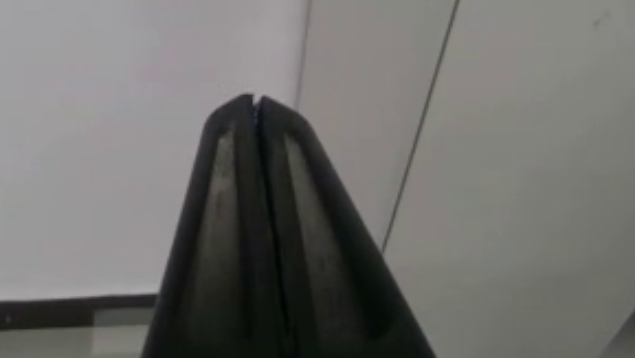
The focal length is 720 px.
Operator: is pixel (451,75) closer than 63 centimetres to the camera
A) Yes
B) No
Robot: A) Yes
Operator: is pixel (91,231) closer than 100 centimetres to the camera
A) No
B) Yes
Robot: B) Yes
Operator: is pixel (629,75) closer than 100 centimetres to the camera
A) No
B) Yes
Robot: B) Yes
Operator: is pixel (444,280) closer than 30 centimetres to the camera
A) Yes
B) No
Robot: B) No
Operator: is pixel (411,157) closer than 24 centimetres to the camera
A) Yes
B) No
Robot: B) No
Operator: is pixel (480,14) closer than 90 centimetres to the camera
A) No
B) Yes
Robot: B) Yes
